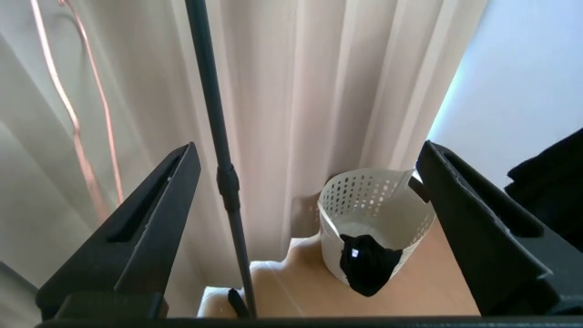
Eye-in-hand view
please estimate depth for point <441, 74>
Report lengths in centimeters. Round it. 109
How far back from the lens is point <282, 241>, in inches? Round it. 45
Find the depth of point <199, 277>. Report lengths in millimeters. 1046
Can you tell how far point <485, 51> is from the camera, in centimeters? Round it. 102
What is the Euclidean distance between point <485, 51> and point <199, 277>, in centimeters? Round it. 127
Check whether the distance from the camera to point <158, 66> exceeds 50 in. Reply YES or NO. NO.
